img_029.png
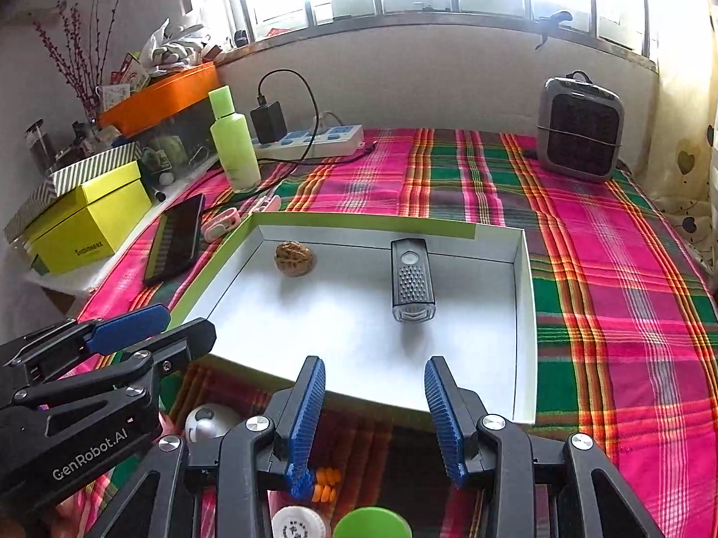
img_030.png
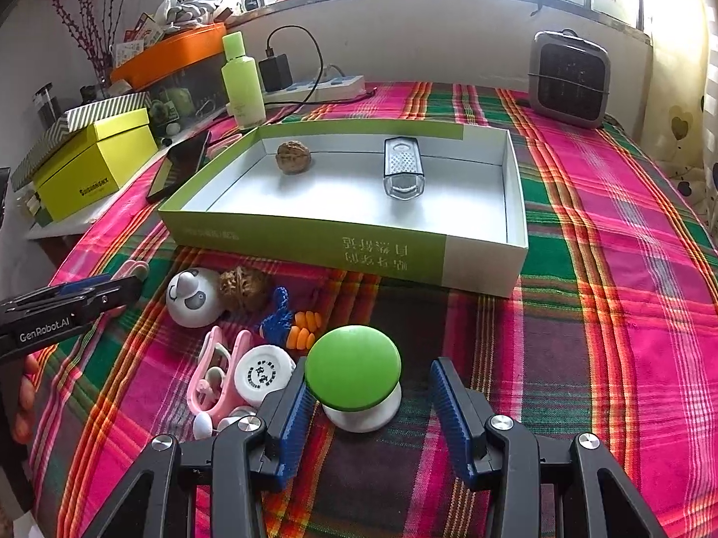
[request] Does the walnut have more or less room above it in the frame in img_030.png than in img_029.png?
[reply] less
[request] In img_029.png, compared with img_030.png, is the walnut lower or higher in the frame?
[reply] lower
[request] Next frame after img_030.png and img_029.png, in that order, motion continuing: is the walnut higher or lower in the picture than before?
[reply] lower
